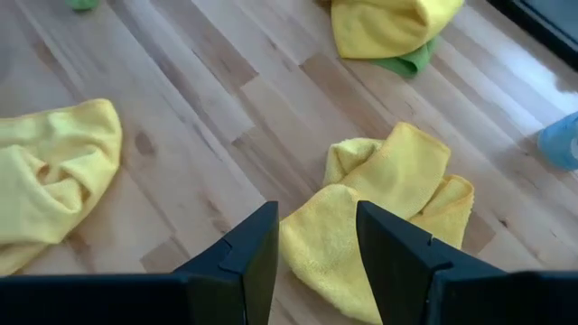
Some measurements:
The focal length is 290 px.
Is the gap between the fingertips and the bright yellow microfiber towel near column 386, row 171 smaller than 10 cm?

no

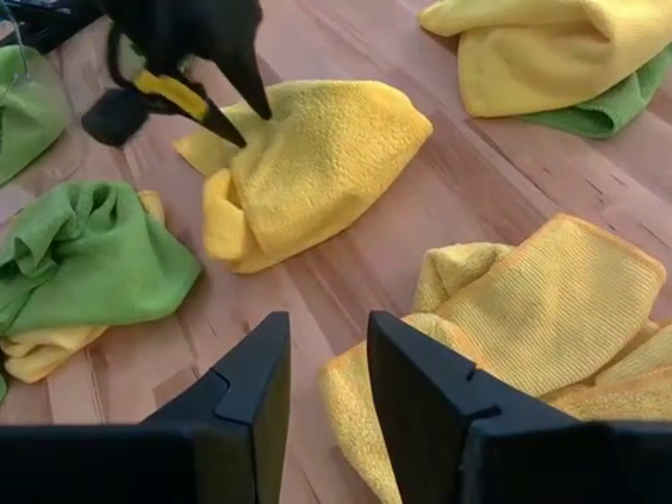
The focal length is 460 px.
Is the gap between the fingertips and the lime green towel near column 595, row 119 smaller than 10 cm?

no

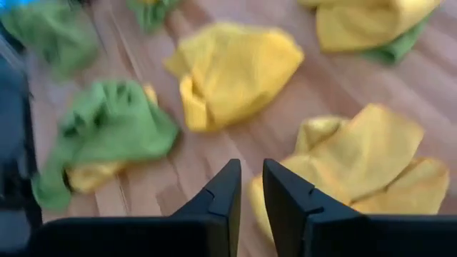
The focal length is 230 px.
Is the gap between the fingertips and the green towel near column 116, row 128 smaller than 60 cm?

yes

